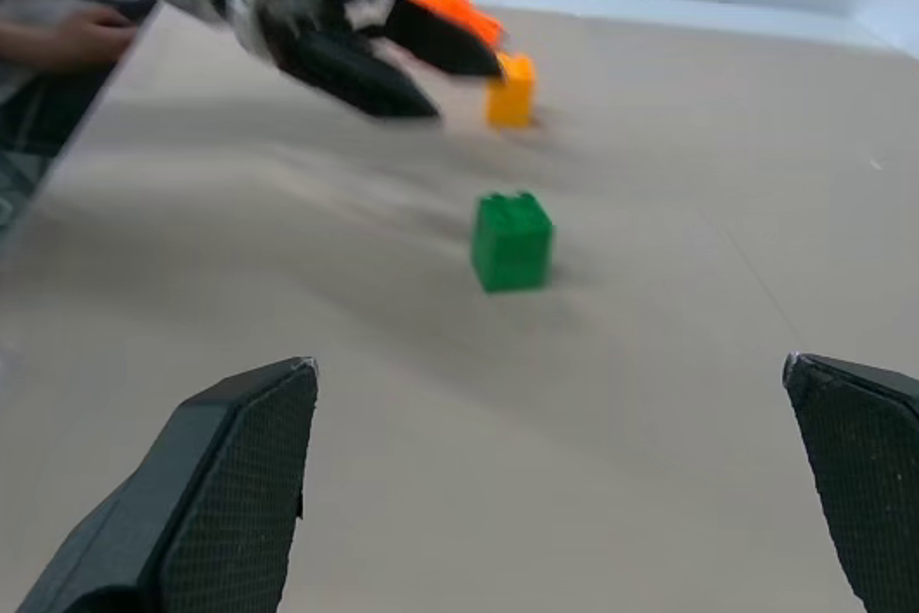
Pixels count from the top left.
Prompt: Looking at the picture, what's the actual width of the green cube at <514, 231>? (Unit: centimetres)
Response: 3.9 centimeters

Prompt: Work out how far the green cube at <514, 231> is from the camera's viewpoint. (Unit: centimetres)
Response: 31.7 centimeters

Prompt: I'd like the distance from the camera to the yellow-orange cube at <514, 96>. (Unit: centimetres)
Response: 46.1 centimeters

